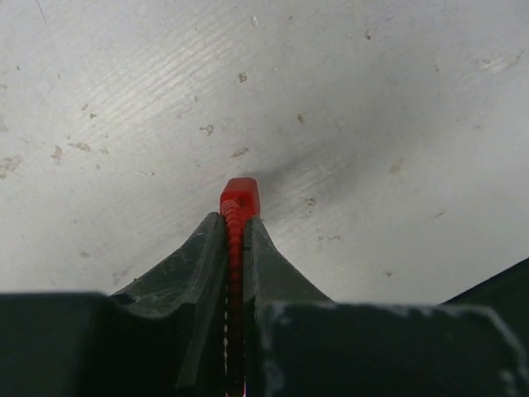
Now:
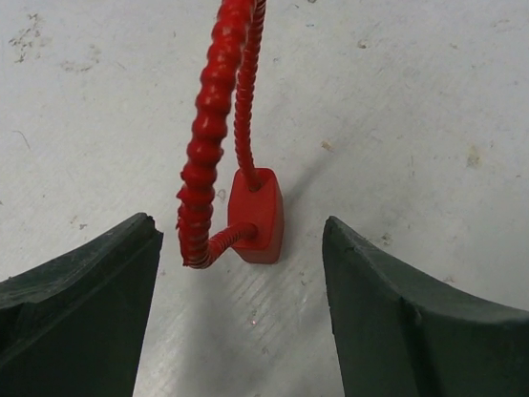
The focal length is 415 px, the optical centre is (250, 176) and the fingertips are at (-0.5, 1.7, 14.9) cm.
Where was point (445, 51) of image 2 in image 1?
[428, 70]
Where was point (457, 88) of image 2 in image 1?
[417, 107]
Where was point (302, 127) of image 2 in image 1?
[288, 95]
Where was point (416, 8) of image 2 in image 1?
[430, 15]
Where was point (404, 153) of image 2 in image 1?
[352, 146]
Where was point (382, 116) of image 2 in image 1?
[352, 110]
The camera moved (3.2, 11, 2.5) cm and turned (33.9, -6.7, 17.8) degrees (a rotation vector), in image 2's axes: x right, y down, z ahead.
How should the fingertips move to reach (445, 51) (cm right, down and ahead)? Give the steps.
In image 1: (428, 70)
Lens distortion: small
Corrected for the turn = (428, 70) rotated by (-33.9, 6.7, -17.8) degrees = (482, 259)
Parallax in y = 259 - 51 = 208 px
Pixels from centre = 259 - 176 = 83 px
Depth = (focal length * move down - pixels from centre * move ahead) / parallax = (415 * 11 - 83 * 2.5) / 208 = (4565 - 207.5) / 208 = 4357.5 / 208 = 20.9 cm
Right of the camera = (x - centre x) * depth / focal length = (445 - 250) * 20.9 / 415 = 9.8 cm
Down from the camera = (y - centre y) * depth / focal length = (51 - 176) * 20.9 / 415 = -6.3 cm
Offset = (right, down, depth) - fingertips = (9.8, -6.3, 20.9) - (-0.5, 1.7, 14.9) = (10.3, -8.0, 6.0) cm
Is that point where the fingertips would close? no
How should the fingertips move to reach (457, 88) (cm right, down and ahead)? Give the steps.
In image 1: (417, 107)
Lens distortion: small
Corrected for the turn = (417, 107) rotated by (-33.9, 6.7, -17.8) degrees = (494, 299)
Parallax in y = 299 - 88 = 211 px
Pixels from centre = 299 - 176 = 123 px
Depth = (focal length * move down - pixels from centre * move ahead) / parallax = (415 * 11 - 123 * 2.5) / 211 = (4565 - 307.5) / 211 = 4257.5 / 211 = 20.2 cm
Right of the camera = (x - centre x) * depth / focal length = (457 - 250) * 20.2 / 415 = 10.1 cm
Down from the camera = (y - centre y) * depth / focal length = (88 - 176) * 20.2 / 415 = -4.3 cm
Offset = (right, down, depth) - fingertips = (10.1, -4.3, 20.2) - (-0.5, 1.7, 14.9) = (10.6, -6.0, 5.3) cm
Is that point where the fingertips would close? no
